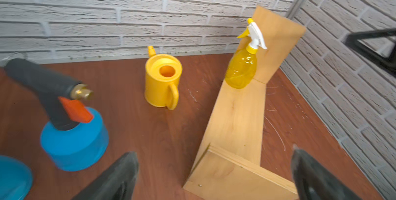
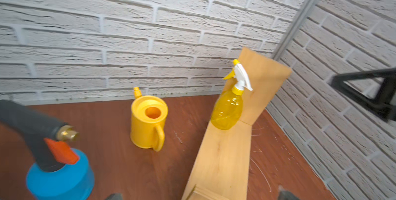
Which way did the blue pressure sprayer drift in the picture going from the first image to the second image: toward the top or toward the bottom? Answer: Toward the bottom
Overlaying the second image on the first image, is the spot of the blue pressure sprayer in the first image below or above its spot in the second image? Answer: Above
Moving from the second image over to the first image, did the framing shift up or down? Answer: Down
